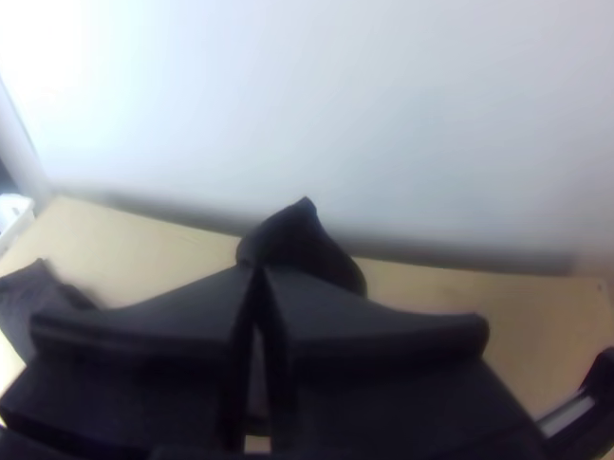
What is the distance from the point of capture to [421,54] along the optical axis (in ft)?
1.147

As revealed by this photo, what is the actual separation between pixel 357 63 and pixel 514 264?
1.589 feet

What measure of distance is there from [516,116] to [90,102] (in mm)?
818

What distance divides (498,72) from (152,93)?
56.9cm

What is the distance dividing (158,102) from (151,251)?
276 mm

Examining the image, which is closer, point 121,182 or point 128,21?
point 128,21

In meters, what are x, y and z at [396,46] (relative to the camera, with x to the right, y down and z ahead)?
(0.120, -0.224, 0.351)

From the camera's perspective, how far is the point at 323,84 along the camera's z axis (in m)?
0.421

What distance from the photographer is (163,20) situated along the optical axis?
1.295 feet

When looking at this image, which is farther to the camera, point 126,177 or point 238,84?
point 126,177

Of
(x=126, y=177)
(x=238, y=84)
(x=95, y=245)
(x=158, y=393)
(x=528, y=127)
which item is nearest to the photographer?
(x=158, y=393)

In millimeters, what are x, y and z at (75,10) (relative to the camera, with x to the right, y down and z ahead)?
(-440, -414, 401)

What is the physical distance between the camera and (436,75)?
0.365 metres

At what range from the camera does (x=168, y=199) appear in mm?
724

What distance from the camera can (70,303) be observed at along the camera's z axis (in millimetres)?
428

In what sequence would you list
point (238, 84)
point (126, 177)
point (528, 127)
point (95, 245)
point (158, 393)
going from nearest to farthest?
point (158, 393), point (528, 127), point (238, 84), point (95, 245), point (126, 177)

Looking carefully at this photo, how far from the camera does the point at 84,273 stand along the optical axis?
1.625 ft

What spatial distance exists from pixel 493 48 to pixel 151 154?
2.158 feet

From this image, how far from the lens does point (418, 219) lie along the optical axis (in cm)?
54.6

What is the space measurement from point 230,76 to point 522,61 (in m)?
0.426

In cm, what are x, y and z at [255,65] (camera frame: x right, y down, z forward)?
(-7.0, -23.6, 42.4)

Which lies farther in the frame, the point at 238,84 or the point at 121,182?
the point at 121,182

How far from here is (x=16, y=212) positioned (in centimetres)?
73.5
